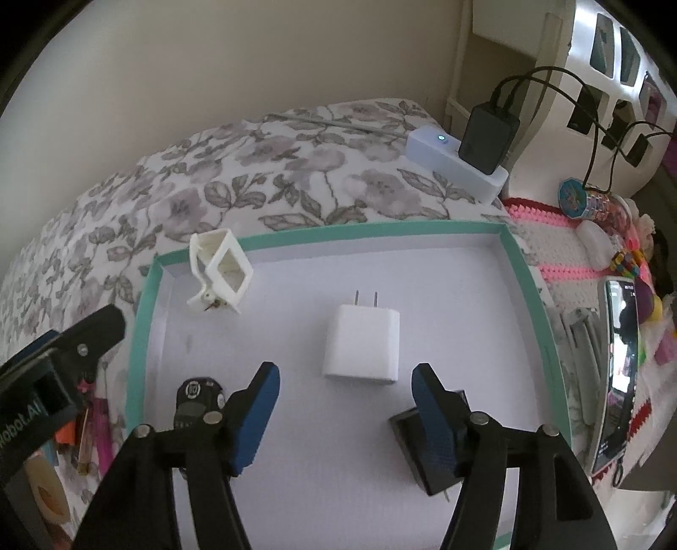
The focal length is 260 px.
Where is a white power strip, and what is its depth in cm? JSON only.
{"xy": [455, 163], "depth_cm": 22.7}
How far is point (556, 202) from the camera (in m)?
0.249
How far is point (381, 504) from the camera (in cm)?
12.4
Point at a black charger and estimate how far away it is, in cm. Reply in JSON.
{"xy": [487, 138], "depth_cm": 18.0}
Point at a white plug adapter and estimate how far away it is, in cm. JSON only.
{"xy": [362, 345], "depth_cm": 14.2}
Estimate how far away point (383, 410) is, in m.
0.152
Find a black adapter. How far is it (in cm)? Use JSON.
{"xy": [417, 449], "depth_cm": 11.5}
